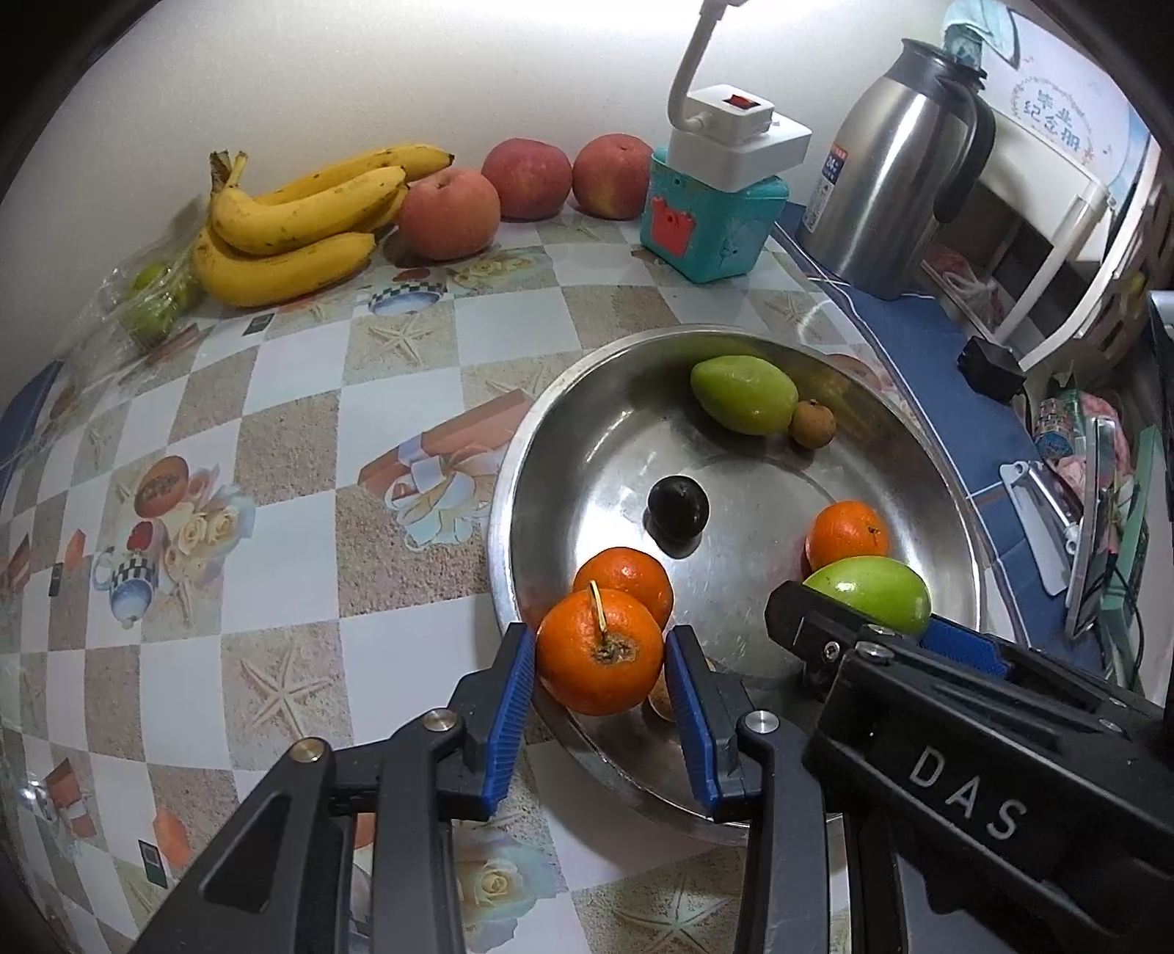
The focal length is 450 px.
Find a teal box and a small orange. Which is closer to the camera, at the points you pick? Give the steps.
Teal box: pixel (711, 233), depth ≈ 24.6 cm
Small orange: pixel (596, 671), depth ≈ 10.9 cm
Comparison: 10.9 < 24.6
Closer: small orange
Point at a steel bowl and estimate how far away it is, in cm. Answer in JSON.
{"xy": [621, 422], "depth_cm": 21.0}
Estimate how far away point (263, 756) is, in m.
0.13
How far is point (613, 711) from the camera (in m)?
0.12
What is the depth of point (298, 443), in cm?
19.4
